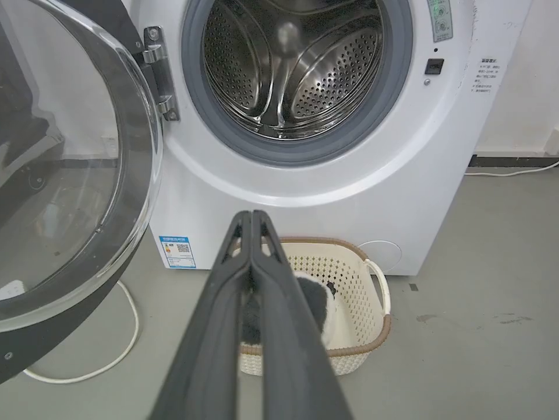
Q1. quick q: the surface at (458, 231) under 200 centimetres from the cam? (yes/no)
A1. yes

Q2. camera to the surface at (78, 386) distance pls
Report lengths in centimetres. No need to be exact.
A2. 51 centimetres

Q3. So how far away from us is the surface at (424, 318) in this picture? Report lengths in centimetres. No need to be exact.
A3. 63 centimetres

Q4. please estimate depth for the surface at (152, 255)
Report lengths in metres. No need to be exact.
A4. 0.76 metres

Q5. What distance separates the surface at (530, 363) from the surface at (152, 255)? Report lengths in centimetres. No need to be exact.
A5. 87 centimetres

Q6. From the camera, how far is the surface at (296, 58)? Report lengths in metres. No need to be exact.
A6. 0.72 metres

